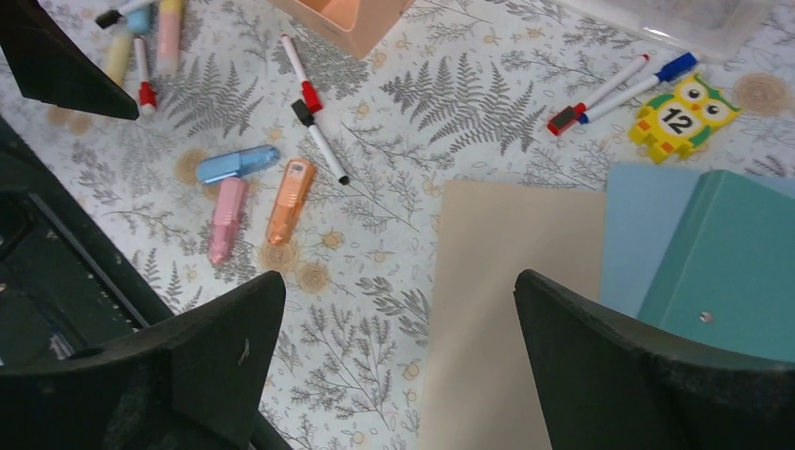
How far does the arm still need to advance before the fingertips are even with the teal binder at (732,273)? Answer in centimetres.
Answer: 7.6 centimetres.
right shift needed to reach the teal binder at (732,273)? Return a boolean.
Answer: True
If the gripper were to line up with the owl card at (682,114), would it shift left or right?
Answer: Right.
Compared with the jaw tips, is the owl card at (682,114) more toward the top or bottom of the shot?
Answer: Top.
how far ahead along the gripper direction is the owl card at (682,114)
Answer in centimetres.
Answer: 19.5 centimetres.
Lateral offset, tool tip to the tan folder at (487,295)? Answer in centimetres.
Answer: 6.9 centimetres to the right.
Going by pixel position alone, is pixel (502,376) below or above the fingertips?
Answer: Below.
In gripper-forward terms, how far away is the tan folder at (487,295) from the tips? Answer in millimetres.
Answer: 83 millimetres.
